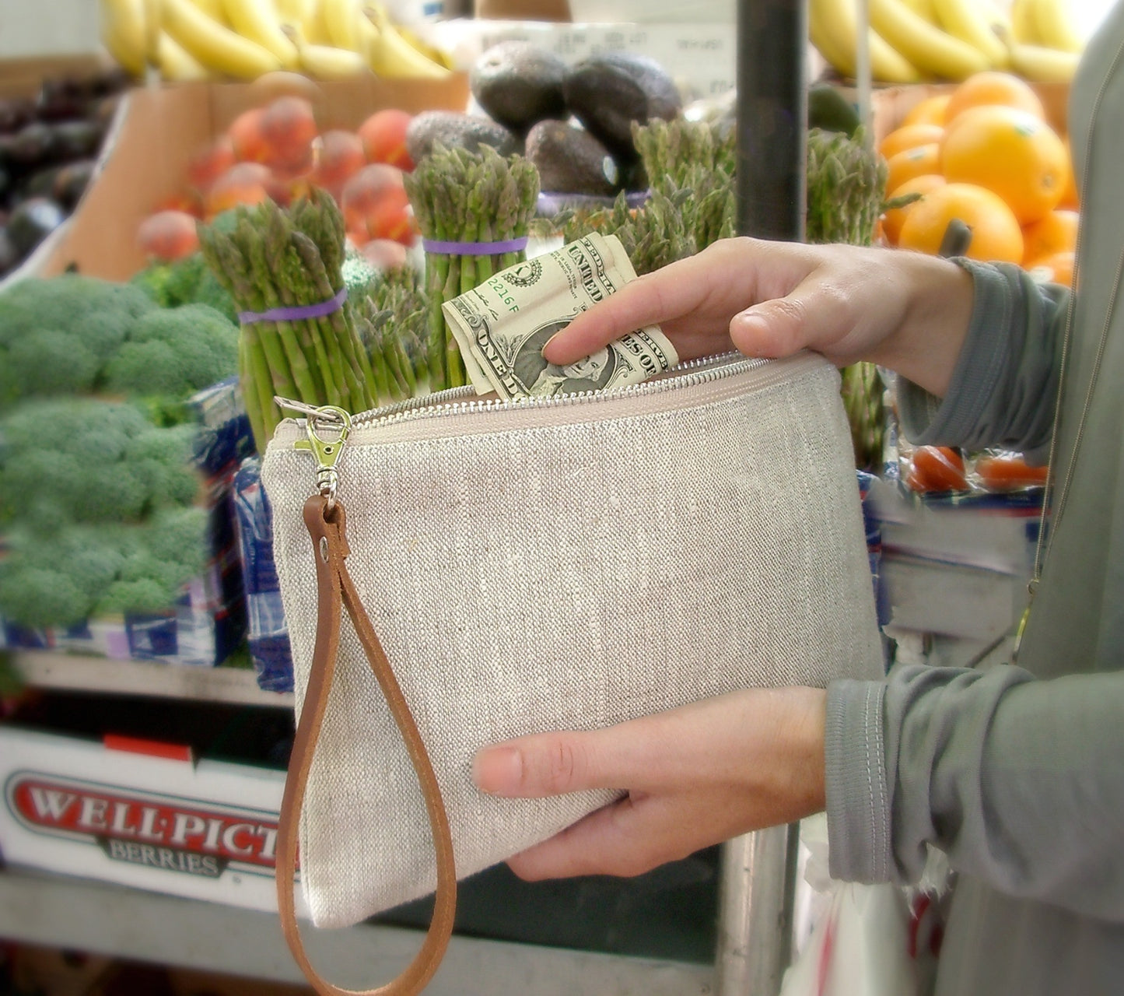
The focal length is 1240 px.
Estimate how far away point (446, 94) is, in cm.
115.3
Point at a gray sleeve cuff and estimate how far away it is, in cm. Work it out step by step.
Pixel: (858, 783)
Edges: (851, 680), (860, 880)
Size in pixels = √((860 - 851)² + (880 - 680)²) = 200 px
True size ≈ 7.5 cm
Depth = focal length × true size / size in pixels = 1240 × 7.5 / 200 = 46.5 cm
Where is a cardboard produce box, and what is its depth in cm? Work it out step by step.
Pixel: (189, 131)
Edges: (44, 265), (459, 73)
Size in pixels = √((459 - 44)² + (265 - 73)²) = 457 px
True size ≈ 38.1 cm
Depth = focal length × true size / size in pixels = 1240 × 38.1 / 457 = 103.4 cm
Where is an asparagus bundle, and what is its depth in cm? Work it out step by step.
Pixel: (850, 222)
Edges: (836, 131), (870, 469)
Size in pixels = √((870 - 836)² + (469 - 131)²) = 340 px
True size ≈ 20.2 cm
Depth = focal length × true size / size in pixels = 1240 × 20.2 / 340 = 73.7 cm
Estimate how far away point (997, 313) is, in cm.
59.4
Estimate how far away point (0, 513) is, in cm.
75.5
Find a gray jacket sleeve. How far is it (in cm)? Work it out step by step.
Pixel: (998, 369)
Edges: (962, 445), (1037, 283)
Size in pixels = √((1037 - 962)² + (445 - 283)²) = 179 px
True size ≈ 8.6 cm
Depth = focal length × true size / size in pixels = 1240 × 8.6 / 179 = 59.6 cm
